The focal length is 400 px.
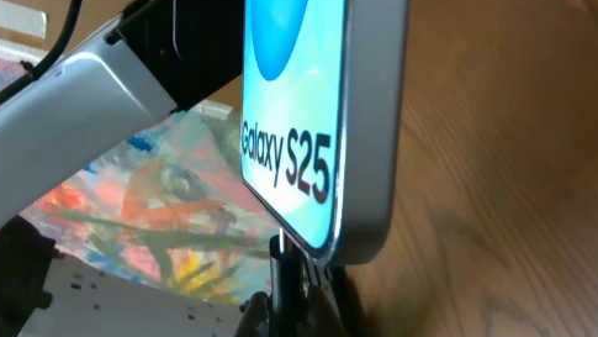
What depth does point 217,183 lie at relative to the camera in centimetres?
103.8

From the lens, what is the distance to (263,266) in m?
1.300

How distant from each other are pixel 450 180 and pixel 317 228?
399 mm

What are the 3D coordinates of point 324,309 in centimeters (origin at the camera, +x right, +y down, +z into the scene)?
(0.5, 2.8, 8.1)

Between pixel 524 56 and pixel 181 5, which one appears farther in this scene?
pixel 524 56

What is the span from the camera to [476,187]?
393 mm

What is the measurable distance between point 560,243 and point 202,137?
0.765 m

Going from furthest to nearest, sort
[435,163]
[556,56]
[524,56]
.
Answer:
[435,163] → [524,56] → [556,56]

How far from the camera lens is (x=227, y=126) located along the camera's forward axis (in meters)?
0.927

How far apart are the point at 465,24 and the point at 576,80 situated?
157 millimetres

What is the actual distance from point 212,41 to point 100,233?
1.026m

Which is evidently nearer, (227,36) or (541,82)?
(227,36)

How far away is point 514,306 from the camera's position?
333 mm

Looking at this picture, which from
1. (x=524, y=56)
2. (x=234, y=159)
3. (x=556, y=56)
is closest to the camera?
(x=556, y=56)

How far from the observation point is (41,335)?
0.289 metres

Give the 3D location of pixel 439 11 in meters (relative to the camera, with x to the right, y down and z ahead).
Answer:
(0.170, -0.190, 0.497)

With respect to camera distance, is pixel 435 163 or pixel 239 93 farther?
pixel 239 93

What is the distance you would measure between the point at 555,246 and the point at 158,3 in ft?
1.071

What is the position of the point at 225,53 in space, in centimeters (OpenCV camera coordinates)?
(-4.1, -6.3, 22.0)

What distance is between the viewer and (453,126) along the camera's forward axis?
437 mm

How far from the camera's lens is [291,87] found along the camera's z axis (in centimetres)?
6.3

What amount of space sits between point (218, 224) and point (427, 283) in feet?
2.642

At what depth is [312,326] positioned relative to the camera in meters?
0.075
